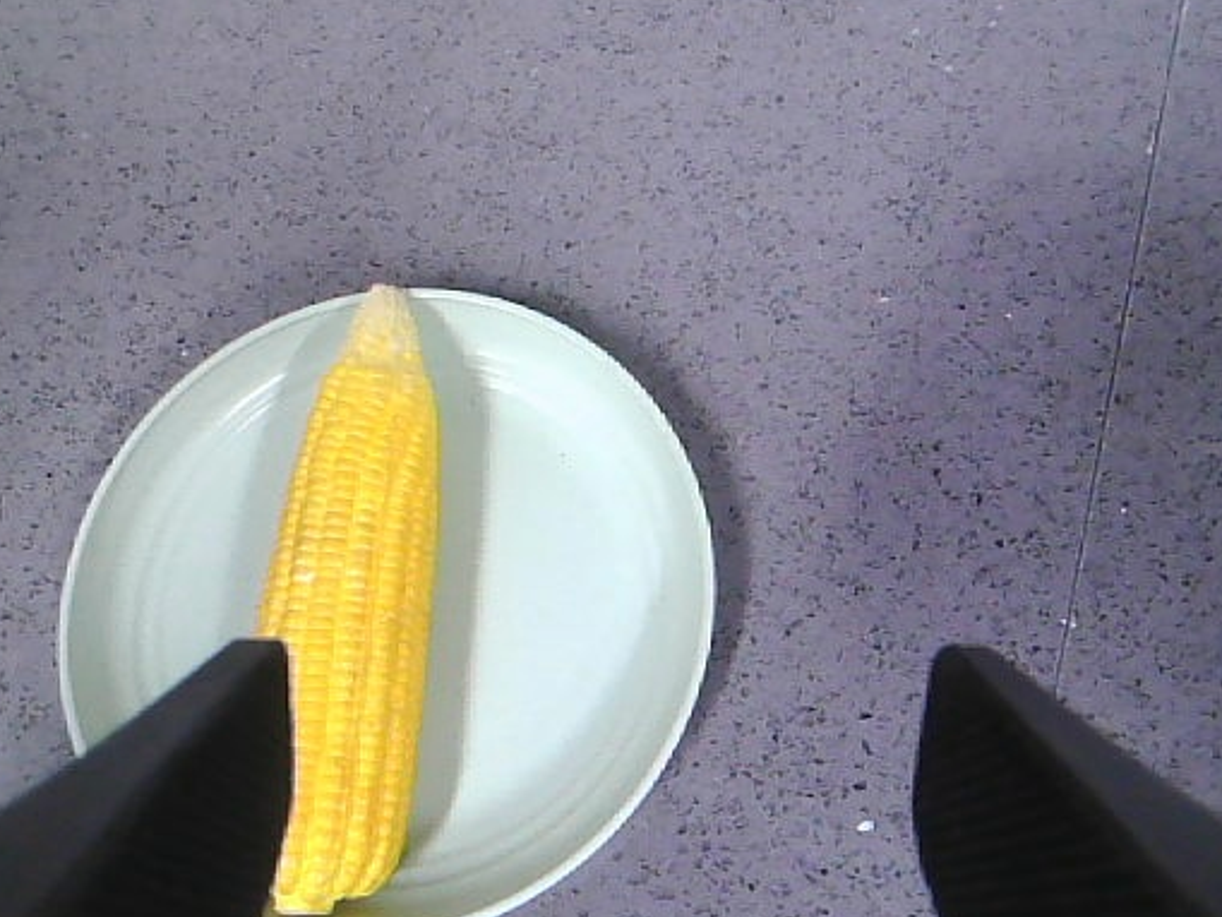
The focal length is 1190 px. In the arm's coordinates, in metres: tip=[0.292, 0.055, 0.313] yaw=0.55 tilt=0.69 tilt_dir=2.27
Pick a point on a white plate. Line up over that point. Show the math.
White plate: at (574, 601)
Going straight down, the gripper lands at: (686, 786)
Gap right in the image ≈ -0.034 m
Gap up in the image ≈ 0.054 m
Image right, in the arm's axes = (cos(yaw), sin(yaw)) = (cos(0.55), sin(0.55)) = (0.853, 0.523)
Image up, in the arm's axes = (-sin(yaw), cos(yaw)) = (-0.523, 0.853)
Move = gap right · image right + gap up · image up = -0.034 · (0.853, 0.523) + 0.054 · (-0.523, 0.853) = (-0.057, 0.028) m
Target = tip + move = (0.292, 0.055) + (-0.057, 0.028) = (0.235, 0.083) m
Distance to move = √((-0.057)² + 0.028²) = 0.064 m
Lined up before the move (within 0.02 m)? 0.064 ≥ 0.02, so no
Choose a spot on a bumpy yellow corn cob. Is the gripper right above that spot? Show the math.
Bumpy yellow corn cob: at (351, 579)
Going straight down, the gripper lands at: (686, 786)
Gap right in the image ≈ -0.090 m
Gap up in the image ≈ 0.052 m
Image right, in the arm's axes = (cos(yaw), sin(yaw)) = (cos(0.55), sin(0.55)) = (0.853, 0.523)
Image up, in the arm's axes = (-sin(yaw), cos(yaw)) = (-0.523, 0.853)
Move = gap right · image right + gap up · image up = -0.090 · (0.853, 0.523) + 0.052 · (-0.523, 0.853) = (-0.104, -0.003) m
Target = tip + move = (0.292, 0.055) + (-0.104, -0.003) = (0.188, 0.052) m
Distance to move = √((-0.104)² + (-0.003)²) = 0.104 m
Lined up (within 0.02 m)? 0.104 ≥ 0.02, so no
